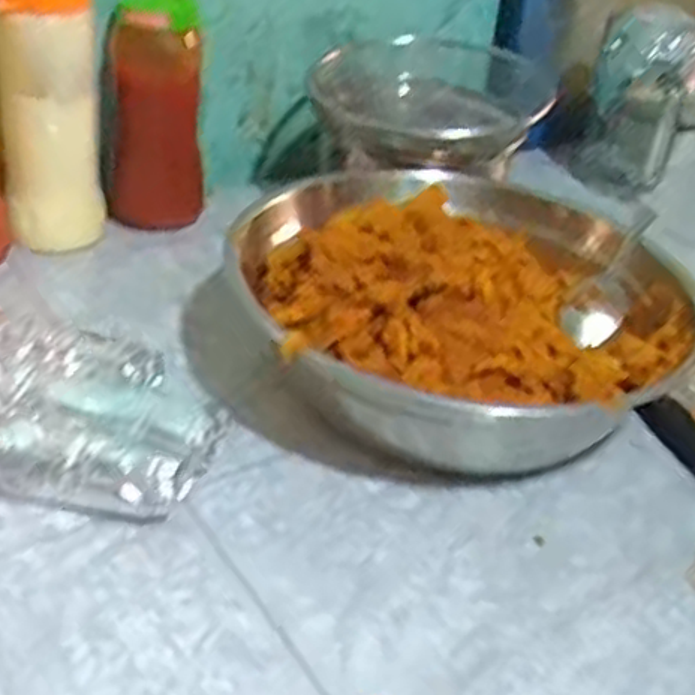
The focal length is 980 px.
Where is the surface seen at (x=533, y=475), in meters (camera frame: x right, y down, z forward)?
(0.107, 0.074, 0.570)

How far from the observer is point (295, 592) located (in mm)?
482

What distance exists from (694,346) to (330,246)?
22.3 centimetres

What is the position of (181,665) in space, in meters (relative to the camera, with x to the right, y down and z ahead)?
(-0.074, 0.142, 0.438)

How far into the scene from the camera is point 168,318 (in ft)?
2.225

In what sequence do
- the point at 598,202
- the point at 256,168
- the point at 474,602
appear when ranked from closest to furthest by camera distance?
the point at 474,602 → the point at 256,168 → the point at 598,202

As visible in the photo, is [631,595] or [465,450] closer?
[631,595]

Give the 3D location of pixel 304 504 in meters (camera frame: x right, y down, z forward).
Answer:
(-0.023, 0.085, 0.535)

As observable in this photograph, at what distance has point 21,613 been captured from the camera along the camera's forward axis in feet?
1.473

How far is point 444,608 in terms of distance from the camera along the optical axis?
19.21 inches

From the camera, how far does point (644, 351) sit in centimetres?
58.7

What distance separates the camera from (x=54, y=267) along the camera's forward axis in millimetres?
712

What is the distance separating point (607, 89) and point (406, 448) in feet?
1.775

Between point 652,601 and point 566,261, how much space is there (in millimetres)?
275

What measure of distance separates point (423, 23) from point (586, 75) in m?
0.173

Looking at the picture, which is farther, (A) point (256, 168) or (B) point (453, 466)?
(A) point (256, 168)

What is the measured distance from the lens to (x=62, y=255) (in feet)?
2.382

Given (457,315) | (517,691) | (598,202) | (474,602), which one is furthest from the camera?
(598,202)

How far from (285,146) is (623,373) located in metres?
0.430

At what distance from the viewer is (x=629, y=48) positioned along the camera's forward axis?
884 millimetres

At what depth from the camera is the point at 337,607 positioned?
47.6 centimetres

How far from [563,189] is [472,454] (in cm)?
53.6
